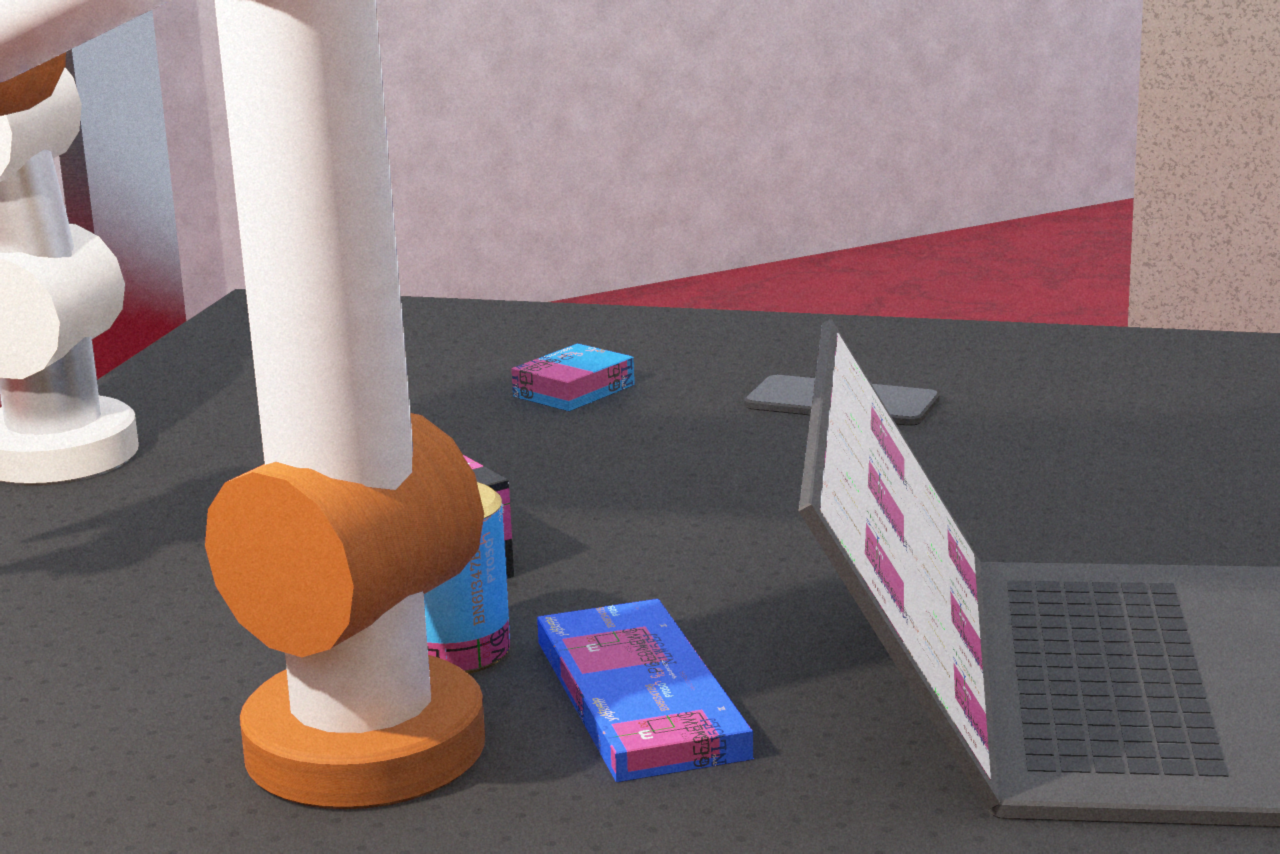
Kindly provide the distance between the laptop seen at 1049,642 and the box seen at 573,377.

0.61 m

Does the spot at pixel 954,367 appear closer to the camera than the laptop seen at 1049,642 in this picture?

No

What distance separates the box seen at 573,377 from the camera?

1.85 m

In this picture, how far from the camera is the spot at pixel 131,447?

1.77 m

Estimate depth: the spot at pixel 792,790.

1.22 m

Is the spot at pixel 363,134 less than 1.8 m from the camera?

Yes

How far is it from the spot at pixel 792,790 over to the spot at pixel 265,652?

0.39 m

